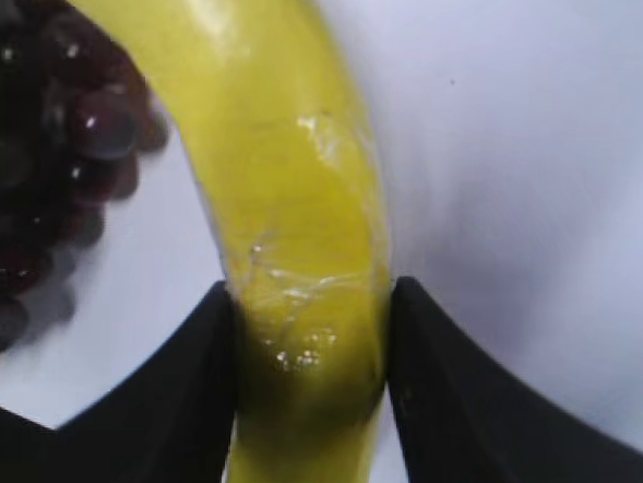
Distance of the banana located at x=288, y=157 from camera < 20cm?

Yes

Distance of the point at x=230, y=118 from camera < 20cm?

Yes

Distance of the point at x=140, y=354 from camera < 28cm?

Yes

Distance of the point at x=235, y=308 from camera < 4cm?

No

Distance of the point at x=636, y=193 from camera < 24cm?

Yes

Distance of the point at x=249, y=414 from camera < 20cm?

Yes

